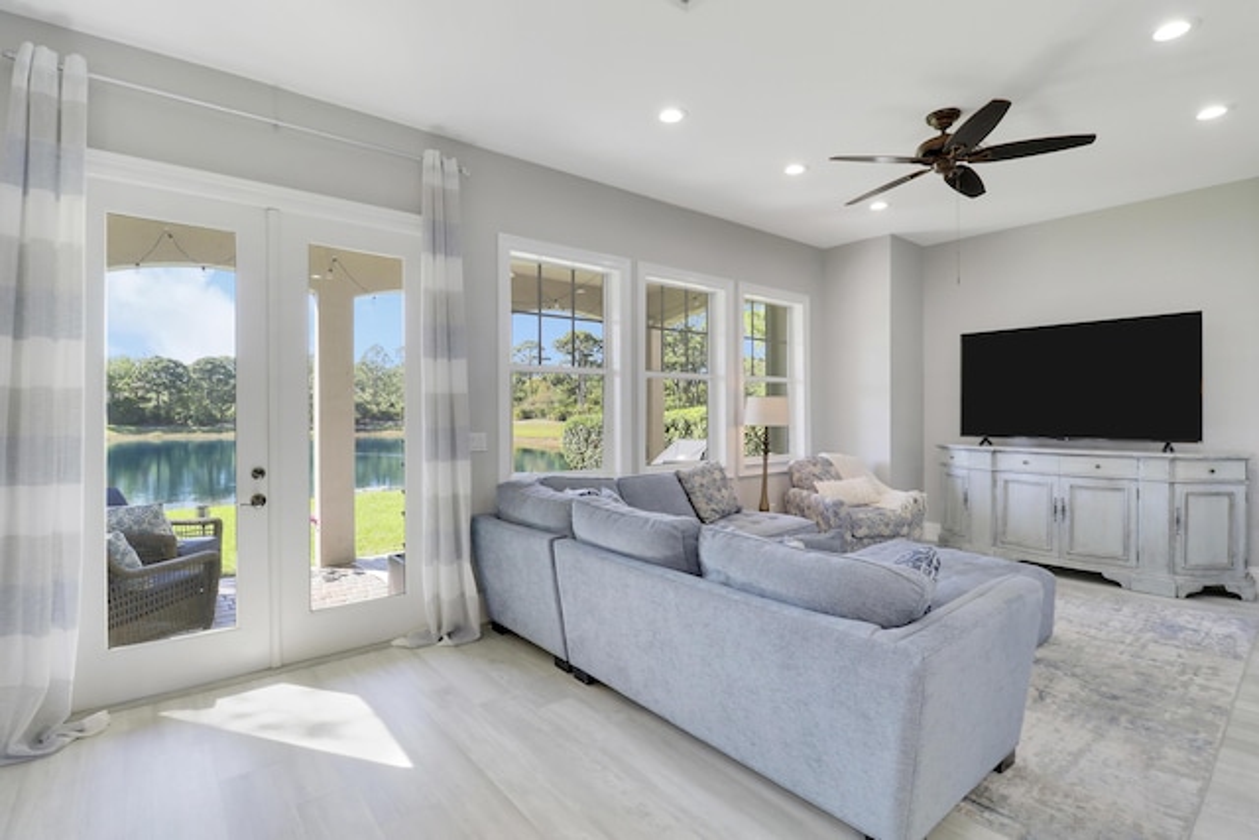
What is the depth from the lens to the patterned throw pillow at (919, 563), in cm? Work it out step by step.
Edges: (899, 556), (938, 575)
True size across the line of sight ≈ 16.4 cm
Size in the image = √((938 - 899)² + (575 - 556)²) = 43 px
Focal length ≈ 600 px
Depth = focal length · true size / size in the image = 600 · 16.4 / 43 = 228.8 cm
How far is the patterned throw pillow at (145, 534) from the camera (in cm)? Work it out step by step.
Edges: (107, 531), (173, 531)
True size across the line of sight ≈ 30.2 cm
Size in the image = 173 - 107 = 66 px
Depth = focal length · true size / size in the image = 600 · 30.2 / 66 = 274.5 cm
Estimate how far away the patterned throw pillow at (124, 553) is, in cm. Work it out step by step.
Edges: (108, 532), (130, 571)
True size across the line of sight ≈ 19.9 cm
Size in the image = √((130 - 108)² + (571 - 532)²) = 45 px
Depth = focal length · true size / size in the image = 600 · 19.9 / 45 = 265.3 cm
